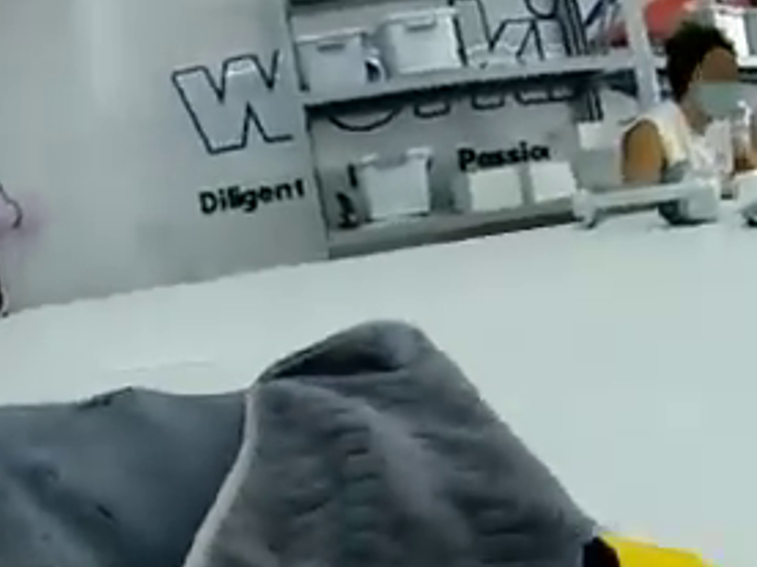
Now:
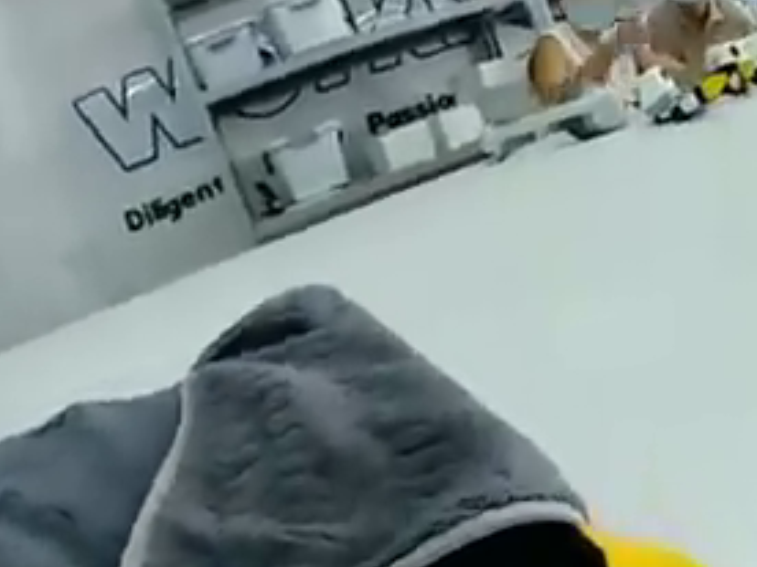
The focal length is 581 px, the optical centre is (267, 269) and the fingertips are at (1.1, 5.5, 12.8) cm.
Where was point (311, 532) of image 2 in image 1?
out of view
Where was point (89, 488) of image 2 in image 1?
[134, 487]
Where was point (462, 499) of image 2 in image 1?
out of view
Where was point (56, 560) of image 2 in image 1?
[88, 561]
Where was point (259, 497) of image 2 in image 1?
[325, 545]
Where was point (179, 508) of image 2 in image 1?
[238, 540]
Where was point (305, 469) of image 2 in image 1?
[379, 528]
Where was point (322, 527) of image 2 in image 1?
out of view
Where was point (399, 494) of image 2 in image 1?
out of view
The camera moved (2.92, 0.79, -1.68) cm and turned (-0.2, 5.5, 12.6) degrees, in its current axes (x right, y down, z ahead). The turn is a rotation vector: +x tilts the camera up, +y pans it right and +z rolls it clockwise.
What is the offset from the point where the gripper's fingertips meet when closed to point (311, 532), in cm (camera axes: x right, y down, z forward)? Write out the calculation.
Same point in image 1: out of view, so can't triangulate
Depth ≈ 18.1 cm
Right of the camera ≈ 1.5 cm
Down from the camera ≈ 8.9 cm
Offset = (right, down, depth) - fingertips = (1.5, 8.9, 18.1) - (1.1, 5.5, 12.8) = (0.4, 3.4, 5.3) cm
Between the fingers? no
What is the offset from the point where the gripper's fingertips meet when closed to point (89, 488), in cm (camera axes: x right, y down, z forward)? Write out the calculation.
Same point in image 1: (134, 487)
Lens distortion: too large to triangulate
Depth ≈ 30.3 cm
Right of the camera ≈ -10.1 cm
Down from the camera ≈ 12.5 cm
Offset = (right, down, depth) - fingertips = (-10.1, 12.5, 30.3) - (1.1, 5.5, 12.8) = (-11.2, 7.0, 17.5) cm
Between the fingers? no
